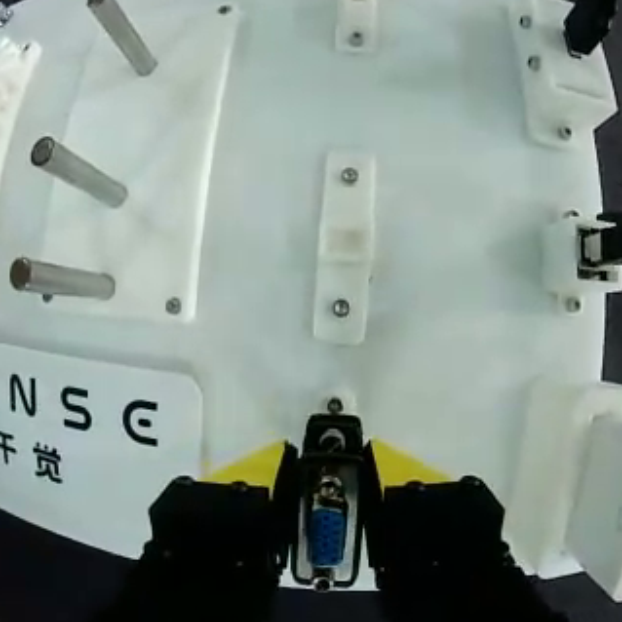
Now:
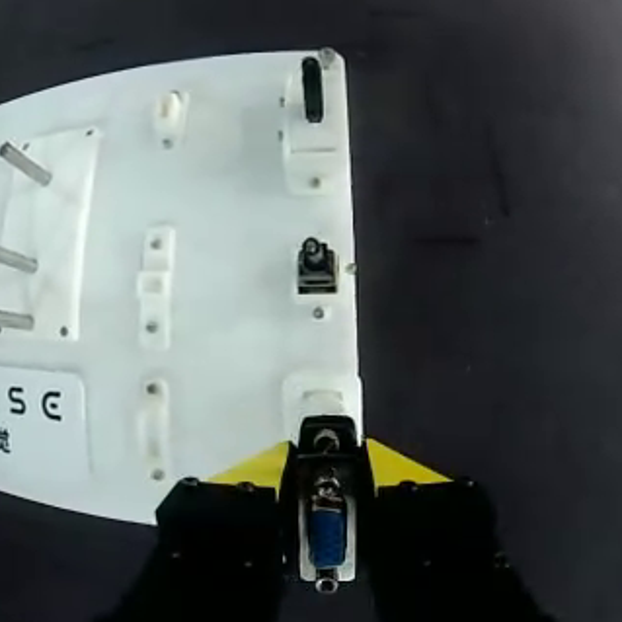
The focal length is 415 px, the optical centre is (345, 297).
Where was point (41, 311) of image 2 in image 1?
[131, 270]
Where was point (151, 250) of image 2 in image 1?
[338, 187]
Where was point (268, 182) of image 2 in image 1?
[498, 121]
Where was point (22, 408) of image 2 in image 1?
[85, 421]
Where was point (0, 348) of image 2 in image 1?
[53, 324]
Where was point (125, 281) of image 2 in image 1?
[286, 234]
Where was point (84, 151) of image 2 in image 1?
[214, 35]
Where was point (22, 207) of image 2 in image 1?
[101, 109]
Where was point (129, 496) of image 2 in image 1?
hidden
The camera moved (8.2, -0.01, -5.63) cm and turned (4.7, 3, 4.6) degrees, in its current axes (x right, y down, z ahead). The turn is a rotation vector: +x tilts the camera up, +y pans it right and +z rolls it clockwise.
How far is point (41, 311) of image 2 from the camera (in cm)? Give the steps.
Match in image 1: (131, 270)
Lens distortion: too large to triangulate
Estimated depth ≈ 17.1 cm
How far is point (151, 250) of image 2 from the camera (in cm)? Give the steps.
Match in image 1: (338, 187)
Lens distortion: too large to triangulate
Estimated depth ≈ 18.4 cm
